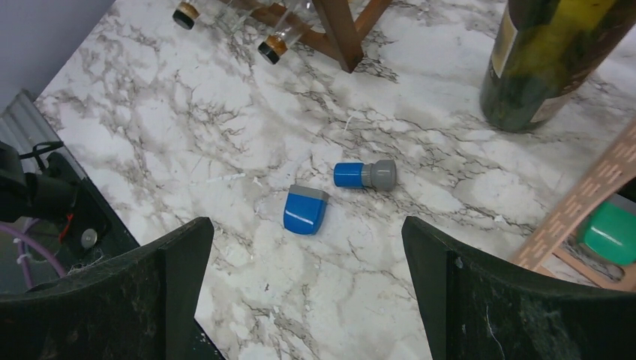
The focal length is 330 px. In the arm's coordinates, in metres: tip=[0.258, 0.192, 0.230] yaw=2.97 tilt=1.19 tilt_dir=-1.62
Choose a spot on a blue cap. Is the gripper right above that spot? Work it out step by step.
Blue cap: pixel (305, 205)
Going straight down, the gripper lands at: (375, 256)
Offset right in the picture: about -0.071 m
Offset up in the picture: about 0.056 m
Picture right, in the arm's axes = (cos(yaw), sin(yaw)) = (cos(2.97), sin(2.97)) = (-0.985, 0.171)
Picture up, in the arm's axes = (-sin(yaw), cos(yaw)) = (-0.171, -0.985)
Move = offset right * picture right + offset up * picture up = -0.071 * (-0.985, 0.171) + 0.056 * (-0.171, -0.985) = (0.060, -0.067) m
Target = tip + move = (0.258, 0.192) + (0.060, -0.067) = (0.318, 0.125) m
Distance to move = sqrt(0.060^2 + (-0.067)^2) = 0.090 m
Lined up (within 0.02 m)? 0.090 >= 0.02, so no
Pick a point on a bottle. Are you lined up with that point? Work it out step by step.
Bottle: pixel (298, 19)
Going straight down, the gripper lands at: (375, 256)
Offset right in the picture: about -0.066 m
Offset up in the picture: about 0.277 m
Picture right, in the arm's axes = (cos(yaw), sin(yaw)) = (cos(2.97), sin(2.97)) = (-0.985, 0.171)
Picture up, in the arm's axes = (-sin(yaw), cos(yaw)) = (-0.171, -0.985)
Move = offset right * picture right + offset up * picture up = -0.066 * (-0.985, 0.171) + 0.277 * (-0.171, -0.985) = (0.018, -0.284) m
Target = tip + move = (0.258, 0.192) + (0.018, -0.284) = (0.276, -0.092) m
Distance to move = sqrt(0.018^2 + (-0.284)^2) = 0.285 m
Lined up (within 0.02 m)? 0.285 >= 0.02, so no
